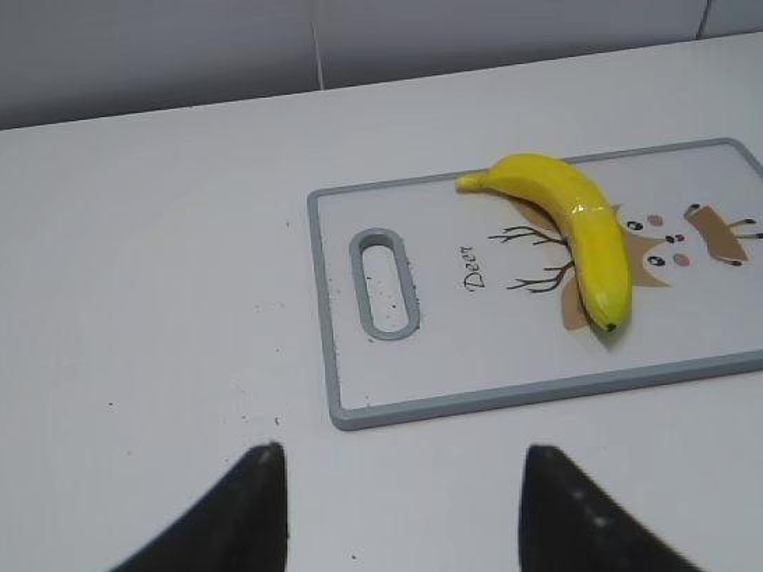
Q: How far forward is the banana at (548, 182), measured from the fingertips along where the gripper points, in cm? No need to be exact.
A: Approx. 41 cm
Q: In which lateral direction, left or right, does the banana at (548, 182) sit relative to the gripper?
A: Right
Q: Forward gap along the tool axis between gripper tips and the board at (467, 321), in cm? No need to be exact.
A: Approx. 33 cm
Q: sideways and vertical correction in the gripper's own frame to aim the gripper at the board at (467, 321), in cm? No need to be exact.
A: Right 5 cm; down 9 cm
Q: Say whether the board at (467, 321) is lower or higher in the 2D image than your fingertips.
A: Higher
